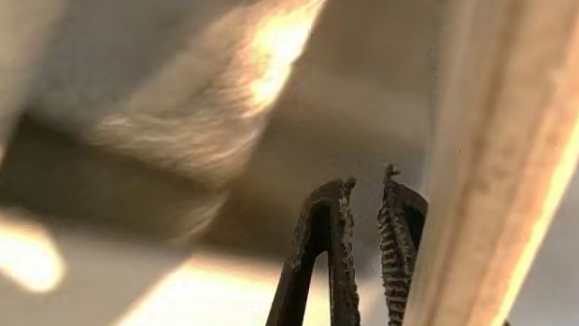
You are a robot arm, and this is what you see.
Question: Estimate the distance between the camera and the surface at <89, 49>. Give it in inches.
Answer: Estimated at 9.3 in.

Question: Can you tell how far the surface at <112, 286> is from the camera (inches)?
Answer: Looks like 11.5 in.

Question: The surface at <247, 322>: more than 7 in from the lens or not? Answer yes or no.
Answer: Yes

Question: I want to know how far the surface at <140, 292> is from the camera. Give it in inches.
Answer: Close to 12.1 in.

Question: Check if the surface at <238, 266> is closer to camera than the surface at <45, 271>. Answer yes or no.
Answer: No

Question: The surface at <43, 237> is how far from the camera (inches)?
Answer: Approximately 9.9 in.

